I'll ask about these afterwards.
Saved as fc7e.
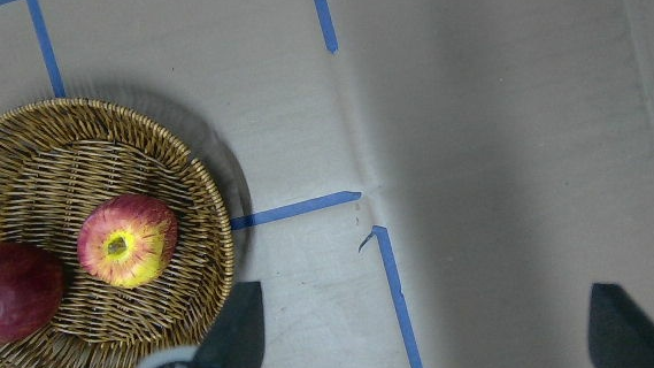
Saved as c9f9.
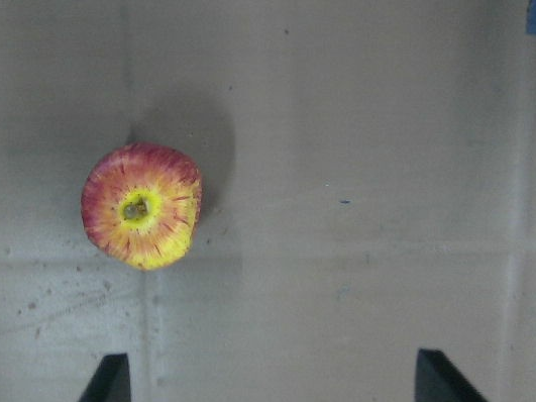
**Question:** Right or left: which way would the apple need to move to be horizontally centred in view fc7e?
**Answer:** right

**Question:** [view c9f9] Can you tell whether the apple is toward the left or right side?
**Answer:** left

